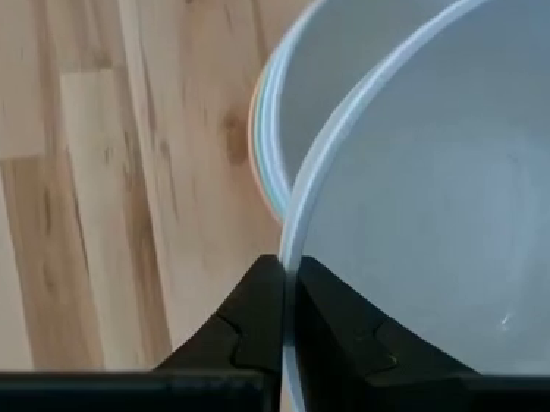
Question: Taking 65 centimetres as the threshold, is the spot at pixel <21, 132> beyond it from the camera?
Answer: no

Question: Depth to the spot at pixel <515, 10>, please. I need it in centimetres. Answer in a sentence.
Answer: Along the camera's viewing axis, the spot at pixel <515, 10> is 11.2 centimetres out.

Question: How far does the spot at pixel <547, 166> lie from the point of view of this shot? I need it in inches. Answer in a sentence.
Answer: The spot at pixel <547, 166> has a depth from the camera of 5.6 inches.

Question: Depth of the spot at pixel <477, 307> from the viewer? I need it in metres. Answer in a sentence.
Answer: From the viewpoint of this photo, the spot at pixel <477, 307> is 0.150 metres away.

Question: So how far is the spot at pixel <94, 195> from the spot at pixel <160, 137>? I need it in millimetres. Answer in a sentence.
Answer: Measured point to point, the spot at pixel <94, 195> and the spot at pixel <160, 137> are 57 millimetres apart.

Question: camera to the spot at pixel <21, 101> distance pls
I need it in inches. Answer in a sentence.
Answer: The distance between the lens and the spot at pixel <21, 101> is 11.4 inches.

